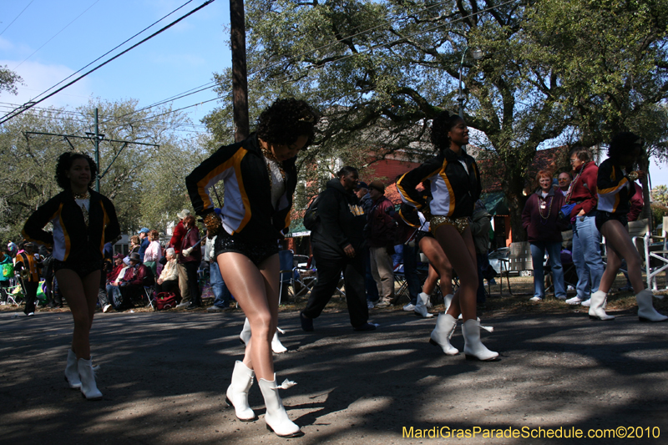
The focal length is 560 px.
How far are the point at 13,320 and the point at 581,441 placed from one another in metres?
11.6

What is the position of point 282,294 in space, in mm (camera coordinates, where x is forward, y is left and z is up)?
(11641, 1068, -1494)

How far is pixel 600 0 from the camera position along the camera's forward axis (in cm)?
1384

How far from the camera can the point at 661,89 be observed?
1523 centimetres

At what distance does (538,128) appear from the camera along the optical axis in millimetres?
16453

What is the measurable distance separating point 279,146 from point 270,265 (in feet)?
2.32

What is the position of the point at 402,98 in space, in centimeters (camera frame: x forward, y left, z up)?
(2061, -251, 458)

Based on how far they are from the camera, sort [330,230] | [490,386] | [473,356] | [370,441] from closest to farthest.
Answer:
[370,441]
[490,386]
[473,356]
[330,230]

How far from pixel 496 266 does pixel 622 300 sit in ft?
24.2

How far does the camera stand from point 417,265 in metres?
10.1

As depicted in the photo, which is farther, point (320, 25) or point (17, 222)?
point (17, 222)

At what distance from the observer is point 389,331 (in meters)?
6.18

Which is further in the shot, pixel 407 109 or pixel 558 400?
pixel 407 109

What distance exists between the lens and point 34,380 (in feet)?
15.3

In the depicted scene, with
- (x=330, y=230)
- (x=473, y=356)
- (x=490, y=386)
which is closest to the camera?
(x=490, y=386)

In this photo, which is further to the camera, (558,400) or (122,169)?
(122,169)

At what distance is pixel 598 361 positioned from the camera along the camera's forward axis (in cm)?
403

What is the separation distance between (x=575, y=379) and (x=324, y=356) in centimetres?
215

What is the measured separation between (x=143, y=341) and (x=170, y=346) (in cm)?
74

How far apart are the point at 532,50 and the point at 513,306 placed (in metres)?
10.2

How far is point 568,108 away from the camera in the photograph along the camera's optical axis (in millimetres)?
15445

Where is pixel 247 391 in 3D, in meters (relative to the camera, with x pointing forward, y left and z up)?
(3.28, 0.51, -0.99)

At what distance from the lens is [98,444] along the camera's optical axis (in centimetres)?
301
